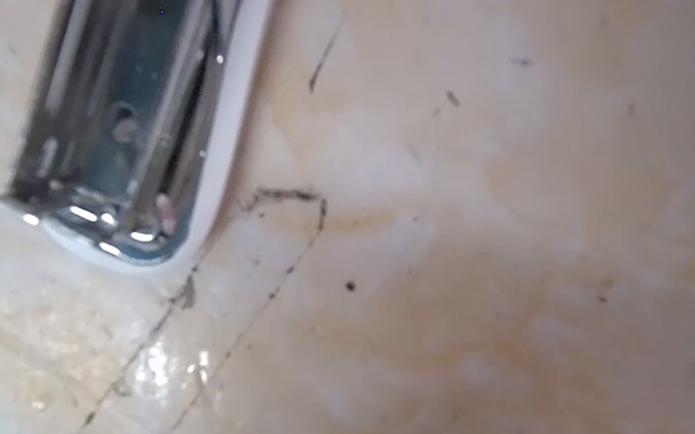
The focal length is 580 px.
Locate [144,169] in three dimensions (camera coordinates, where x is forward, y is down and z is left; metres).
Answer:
(0.072, -0.005, 0.026)

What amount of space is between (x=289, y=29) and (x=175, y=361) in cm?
5.1

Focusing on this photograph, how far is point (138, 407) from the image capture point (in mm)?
92

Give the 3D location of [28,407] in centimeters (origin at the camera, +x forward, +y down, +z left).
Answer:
(9.2, 3.0, 5.4)

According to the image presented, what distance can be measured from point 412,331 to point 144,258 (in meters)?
0.042

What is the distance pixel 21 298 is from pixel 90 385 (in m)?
0.017

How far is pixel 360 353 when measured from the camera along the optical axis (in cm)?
9.0

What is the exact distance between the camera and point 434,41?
0.084m

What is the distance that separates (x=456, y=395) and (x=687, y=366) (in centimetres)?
3.5

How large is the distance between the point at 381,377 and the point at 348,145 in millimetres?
34

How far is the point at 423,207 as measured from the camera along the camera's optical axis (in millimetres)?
87

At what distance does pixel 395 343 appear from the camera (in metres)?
0.089

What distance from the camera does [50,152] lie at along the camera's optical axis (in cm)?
6.9

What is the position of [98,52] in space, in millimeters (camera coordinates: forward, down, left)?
(69, -18, 30)

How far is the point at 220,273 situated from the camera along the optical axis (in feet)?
0.291

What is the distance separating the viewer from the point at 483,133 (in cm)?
8.5

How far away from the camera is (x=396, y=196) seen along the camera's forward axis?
87 mm
